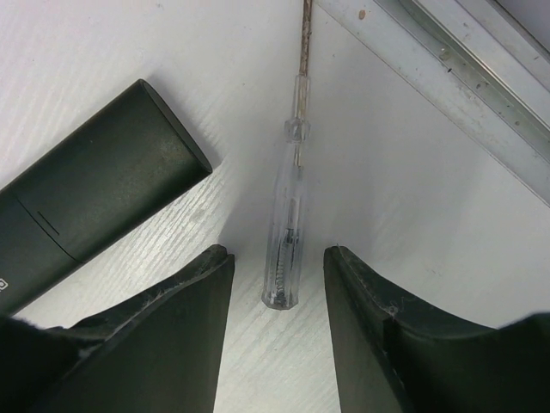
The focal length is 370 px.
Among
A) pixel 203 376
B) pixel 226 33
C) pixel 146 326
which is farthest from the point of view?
pixel 226 33

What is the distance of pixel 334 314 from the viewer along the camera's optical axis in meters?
0.124

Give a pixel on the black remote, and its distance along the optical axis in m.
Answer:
(76, 198), 0.136 m

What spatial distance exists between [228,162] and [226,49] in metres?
0.040

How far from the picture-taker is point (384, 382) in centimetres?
6.4

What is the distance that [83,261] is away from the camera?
0.476 ft

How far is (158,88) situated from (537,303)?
0.177 meters

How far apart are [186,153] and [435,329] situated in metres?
0.097

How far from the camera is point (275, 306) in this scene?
0.487 feet

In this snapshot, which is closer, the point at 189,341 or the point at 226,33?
the point at 189,341

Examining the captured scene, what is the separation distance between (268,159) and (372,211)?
1.79 inches

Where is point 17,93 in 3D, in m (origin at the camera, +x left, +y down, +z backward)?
(0.095, -0.042, -0.138)

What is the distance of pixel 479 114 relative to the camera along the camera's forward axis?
0.141m

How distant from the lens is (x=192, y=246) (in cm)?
15.3

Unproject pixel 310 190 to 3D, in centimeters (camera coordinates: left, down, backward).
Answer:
(-1.4, -0.6, -14.4)

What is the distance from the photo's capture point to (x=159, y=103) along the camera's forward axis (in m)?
0.129

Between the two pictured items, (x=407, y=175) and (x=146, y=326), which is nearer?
(x=146, y=326)

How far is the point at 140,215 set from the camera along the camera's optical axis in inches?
5.48
